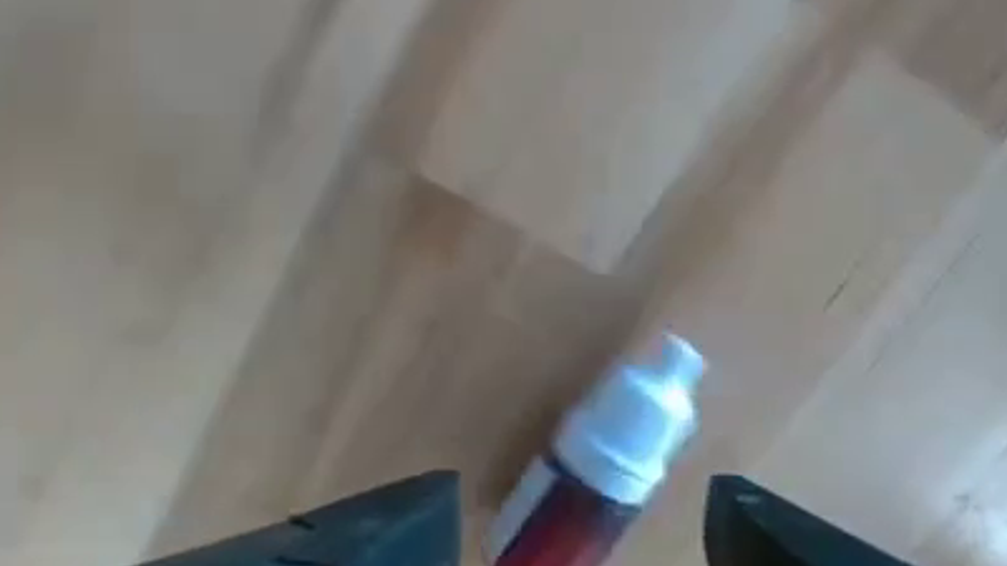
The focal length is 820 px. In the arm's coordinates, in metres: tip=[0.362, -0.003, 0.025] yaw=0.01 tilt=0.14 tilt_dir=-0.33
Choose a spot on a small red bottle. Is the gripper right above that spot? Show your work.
Small red bottle: at (587, 486)
Spot straight below the gripper: (561, 418)
Error right in the image: about 0.004 m
Error up in the image: about -0.009 m
Image right, in the arm's axes = (cos(yaw), sin(yaw)) = (cos(0.01), sin(0.01)) = (1.000, 0.010)
Image up, in the arm's axes = (-sin(yaw), cos(yaw)) = (-0.010, 1.000)
Move = error right * image right + error up * image up = 0.004 * (1.000, 0.010) + (-0.009) * (-0.010, 1.000) = (0.004, -0.009) m
Goal = tip + move = (0.362, -0.003) + (0.004, -0.009) = (0.366, -0.012) m
Distance to move = sqrt(0.004^2 + (-0.009)^2) = 0.010 m
Lined up (within 0.02 m)? 0.010 < 0.02, so yes
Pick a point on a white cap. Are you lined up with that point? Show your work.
White cap: at (633, 423)
Spot straight below the gripper: (561, 418)
Error right in the image: about 0.011 m
Error up in the image: about 0.001 m
Image right, in the arm's axes = (cos(yaw), sin(yaw)) = (cos(0.01), sin(0.01)) = (1.000, 0.010)
Image up, in the arm's axes = (-sin(yaw), cos(yaw)) = (-0.010, 1.000)
Move = error right * image right + error up * image up = 0.011 * (1.000, 0.010) + 0.001 * (-0.010, 1.000) = (0.011, 0.001) m
Goal = tip + move = (0.362, -0.003) + (0.011, 0.001) = (0.373, -0.002) m
Distance to move = sqrt(0.011^2 + 0.001^2) = 0.011 m
Lined up (within 0.02 m)? 0.011 < 0.02, so yes
